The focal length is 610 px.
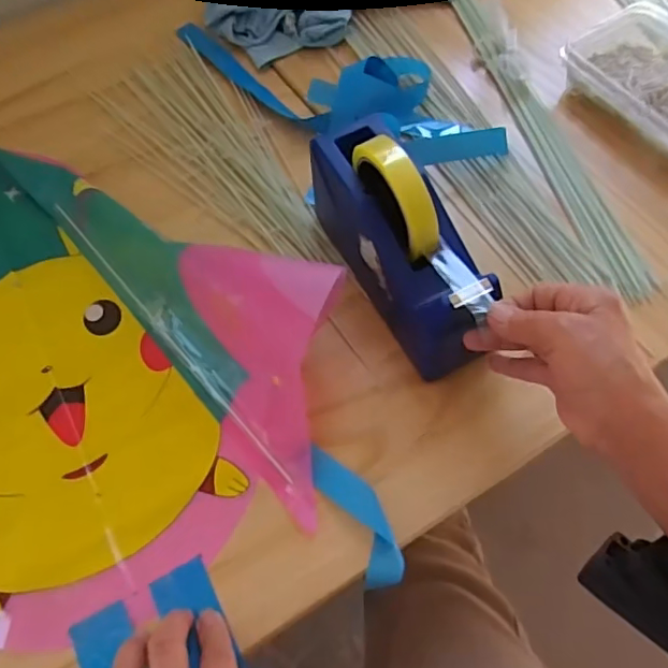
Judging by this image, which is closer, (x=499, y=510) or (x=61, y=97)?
(x=61, y=97)

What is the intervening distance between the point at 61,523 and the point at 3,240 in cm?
28.9

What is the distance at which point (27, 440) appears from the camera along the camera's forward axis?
1.610 feet

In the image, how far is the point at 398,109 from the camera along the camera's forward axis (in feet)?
2.037

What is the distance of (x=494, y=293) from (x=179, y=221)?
1.049 ft

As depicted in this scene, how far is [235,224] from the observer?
581 millimetres

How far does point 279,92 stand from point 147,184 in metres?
0.178

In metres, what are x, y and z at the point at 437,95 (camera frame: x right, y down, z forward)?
(0.107, -0.246, 0.633)

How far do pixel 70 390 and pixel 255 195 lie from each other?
0.245 m

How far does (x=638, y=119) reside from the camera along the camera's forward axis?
55.7 cm

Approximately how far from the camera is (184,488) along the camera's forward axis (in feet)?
1.531

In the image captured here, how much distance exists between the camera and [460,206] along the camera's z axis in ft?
1.875

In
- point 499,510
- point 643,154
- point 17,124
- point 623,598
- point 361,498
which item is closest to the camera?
point 623,598

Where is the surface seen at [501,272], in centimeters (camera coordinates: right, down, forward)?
(14.5, -5.4, 53.4)

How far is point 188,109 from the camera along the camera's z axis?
0.658m

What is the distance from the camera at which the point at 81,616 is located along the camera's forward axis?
16.73 inches

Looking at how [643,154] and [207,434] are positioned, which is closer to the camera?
[207,434]

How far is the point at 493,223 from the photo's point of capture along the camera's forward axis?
0.561 meters

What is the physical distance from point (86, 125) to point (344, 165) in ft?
1.118

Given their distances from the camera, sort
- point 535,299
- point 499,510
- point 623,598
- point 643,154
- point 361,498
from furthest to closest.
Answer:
point 499,510 > point 643,154 > point 361,498 > point 535,299 > point 623,598

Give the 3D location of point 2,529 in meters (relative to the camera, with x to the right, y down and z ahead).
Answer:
(-0.247, 0.146, 0.458)

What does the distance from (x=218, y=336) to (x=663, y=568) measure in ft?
1.105
